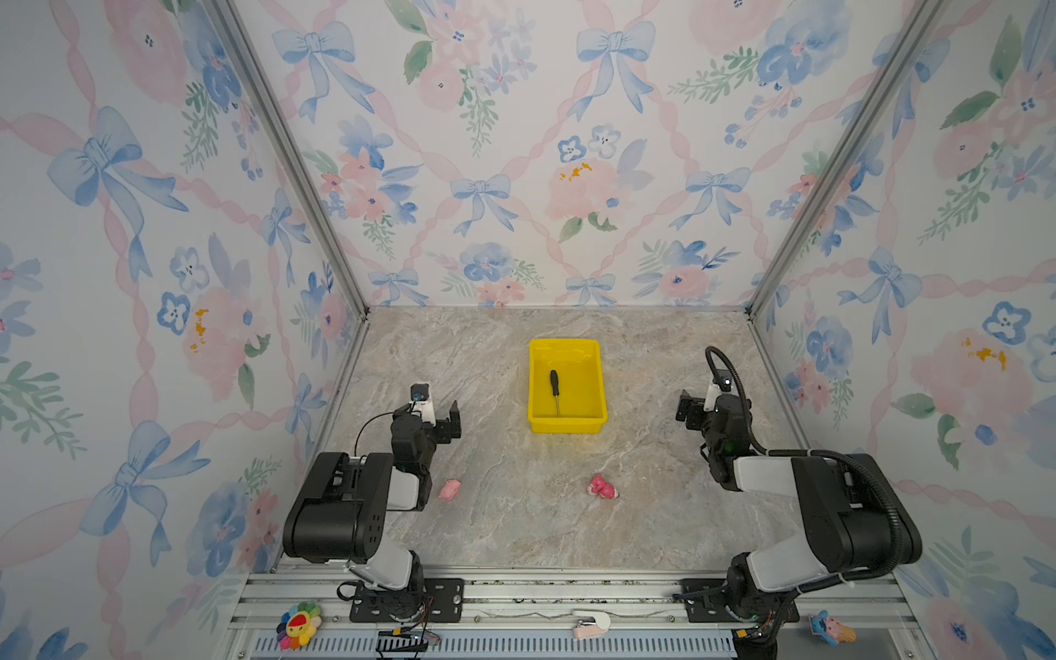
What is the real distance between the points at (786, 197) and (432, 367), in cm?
97.4
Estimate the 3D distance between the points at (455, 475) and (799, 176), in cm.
103.8
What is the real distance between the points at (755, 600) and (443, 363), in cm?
83.6
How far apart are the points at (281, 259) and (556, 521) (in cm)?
80.5
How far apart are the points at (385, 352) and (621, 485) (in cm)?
70.1
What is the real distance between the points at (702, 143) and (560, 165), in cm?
30.9
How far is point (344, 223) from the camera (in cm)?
103.4
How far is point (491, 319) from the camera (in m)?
1.21
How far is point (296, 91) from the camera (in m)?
0.81
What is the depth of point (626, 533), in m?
0.83
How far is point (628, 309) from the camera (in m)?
1.24
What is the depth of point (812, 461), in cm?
50.5
